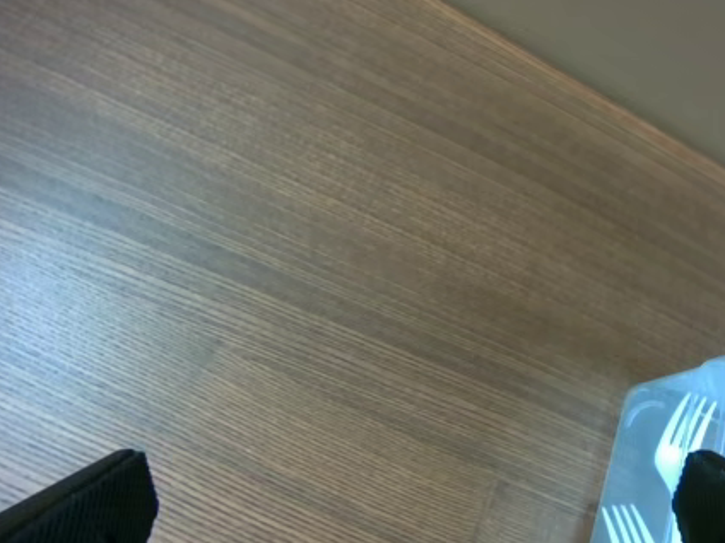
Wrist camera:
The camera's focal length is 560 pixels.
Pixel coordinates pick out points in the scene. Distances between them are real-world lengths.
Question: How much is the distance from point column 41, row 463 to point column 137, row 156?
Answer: 16.1 centimetres

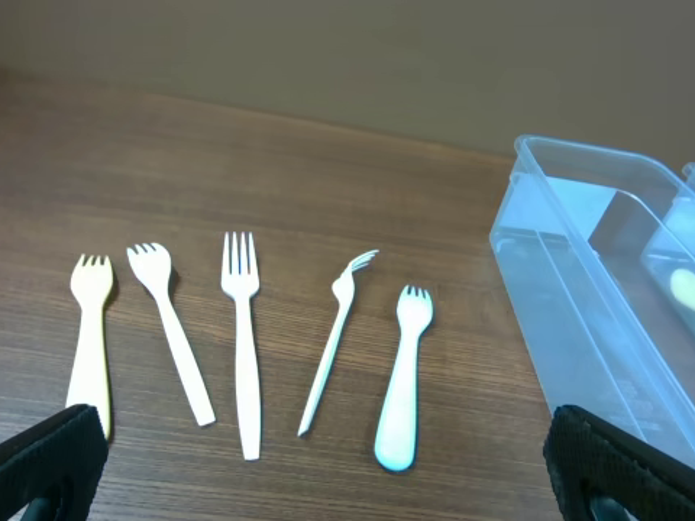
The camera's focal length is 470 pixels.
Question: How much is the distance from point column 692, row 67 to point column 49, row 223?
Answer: 67.9 centimetres

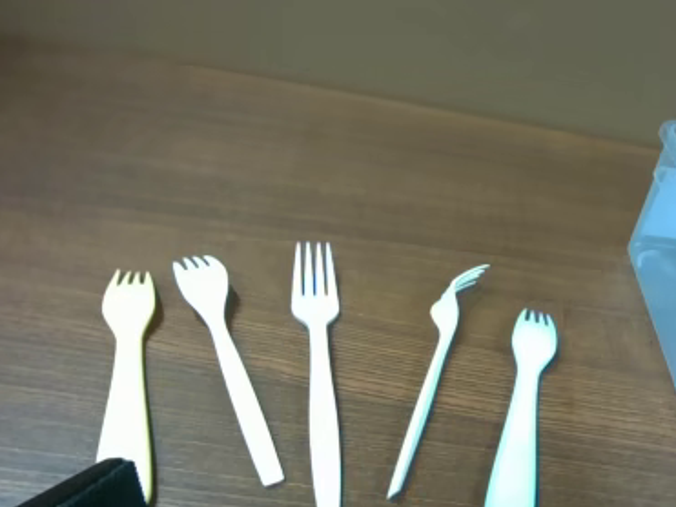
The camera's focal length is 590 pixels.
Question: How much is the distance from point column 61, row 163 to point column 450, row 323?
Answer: 31.1 centimetres

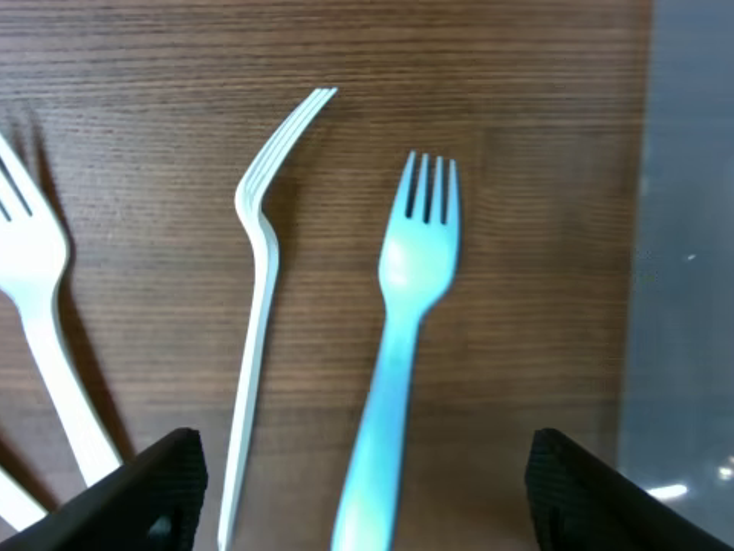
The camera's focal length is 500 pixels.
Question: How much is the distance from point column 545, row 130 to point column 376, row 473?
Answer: 13.9 centimetres

